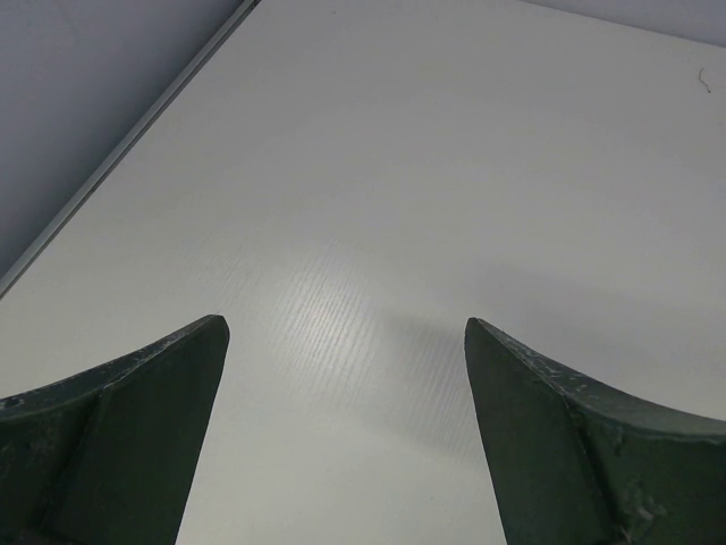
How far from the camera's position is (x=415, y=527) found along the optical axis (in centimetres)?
27.1

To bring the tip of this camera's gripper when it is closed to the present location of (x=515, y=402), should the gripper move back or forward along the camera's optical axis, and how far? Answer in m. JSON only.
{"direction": "back", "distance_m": 0.049}

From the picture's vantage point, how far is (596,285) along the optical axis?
34.0cm

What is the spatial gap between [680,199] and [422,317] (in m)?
0.247

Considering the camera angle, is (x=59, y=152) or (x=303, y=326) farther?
(x=59, y=152)

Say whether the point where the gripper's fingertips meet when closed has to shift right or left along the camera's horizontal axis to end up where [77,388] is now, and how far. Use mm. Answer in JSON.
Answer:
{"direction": "left", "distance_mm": 57}

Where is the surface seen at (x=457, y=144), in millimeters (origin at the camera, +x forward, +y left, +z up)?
(407, -88, 120)

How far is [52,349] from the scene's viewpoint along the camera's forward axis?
1.092 feet

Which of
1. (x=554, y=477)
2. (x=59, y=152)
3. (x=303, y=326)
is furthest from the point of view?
(x=59, y=152)

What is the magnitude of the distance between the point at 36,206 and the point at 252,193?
21.2 cm

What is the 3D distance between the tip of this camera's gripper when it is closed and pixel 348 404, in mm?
172

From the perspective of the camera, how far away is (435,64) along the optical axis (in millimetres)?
456

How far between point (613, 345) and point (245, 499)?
27.4 centimetres

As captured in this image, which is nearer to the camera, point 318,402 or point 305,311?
point 318,402

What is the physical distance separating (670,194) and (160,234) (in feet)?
1.431

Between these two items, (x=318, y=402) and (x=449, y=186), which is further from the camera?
(x=449, y=186)

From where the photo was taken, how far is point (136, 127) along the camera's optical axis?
46.2 centimetres

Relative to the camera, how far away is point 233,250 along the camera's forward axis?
366 mm

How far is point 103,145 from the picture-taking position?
459 millimetres

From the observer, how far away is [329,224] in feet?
1.224

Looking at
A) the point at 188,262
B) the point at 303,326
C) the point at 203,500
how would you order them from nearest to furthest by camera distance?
the point at 203,500 < the point at 303,326 < the point at 188,262

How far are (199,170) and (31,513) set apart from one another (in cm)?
37.7

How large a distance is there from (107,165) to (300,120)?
0.650 ft

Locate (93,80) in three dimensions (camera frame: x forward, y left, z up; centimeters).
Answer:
(42.2, 25.8, 18.8)

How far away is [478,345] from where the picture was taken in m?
0.132

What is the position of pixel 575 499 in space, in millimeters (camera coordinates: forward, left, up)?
(73, -35, -37)

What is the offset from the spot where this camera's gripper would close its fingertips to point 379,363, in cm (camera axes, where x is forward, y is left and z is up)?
(16.9, -1.1, -4.4)
